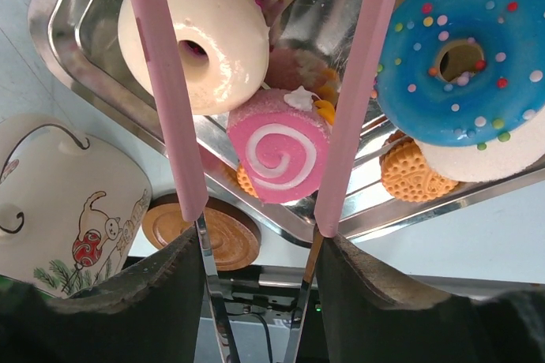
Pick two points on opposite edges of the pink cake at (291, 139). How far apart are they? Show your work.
Real size ≈ 4.8 cm
Edge pixels: (241, 164), (326, 122)
Size in the image = sqrt((326 - 241)^2 + (164 - 122)^2) = 95 px
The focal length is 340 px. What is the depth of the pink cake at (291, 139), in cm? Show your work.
Depth = focal length * real size / size in the image = 340 * 4.8 / 95 = 17.2 cm
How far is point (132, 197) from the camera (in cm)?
25.1
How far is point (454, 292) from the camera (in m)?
0.337
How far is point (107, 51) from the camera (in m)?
0.190
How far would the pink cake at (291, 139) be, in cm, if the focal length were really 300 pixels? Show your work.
Depth = focal length * real size / size in the image = 300 * 4.8 / 95 = 15.2 cm
